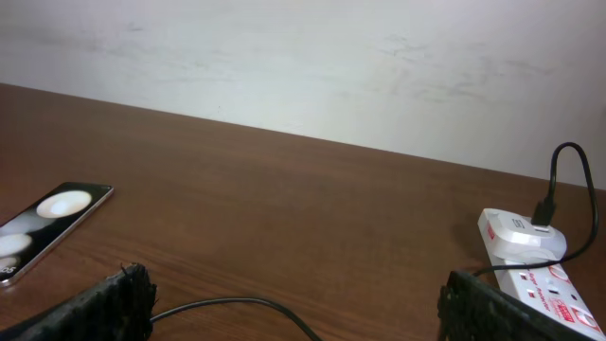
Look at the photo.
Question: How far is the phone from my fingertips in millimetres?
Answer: 381 millimetres.

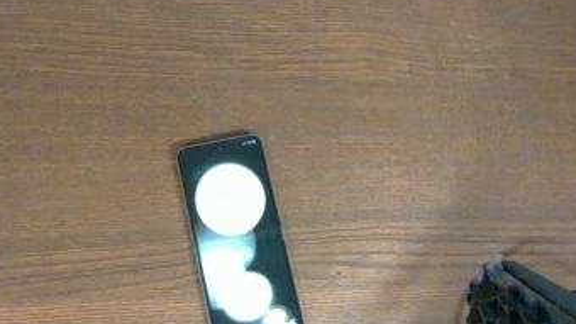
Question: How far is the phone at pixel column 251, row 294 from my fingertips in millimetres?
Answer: 353 millimetres.

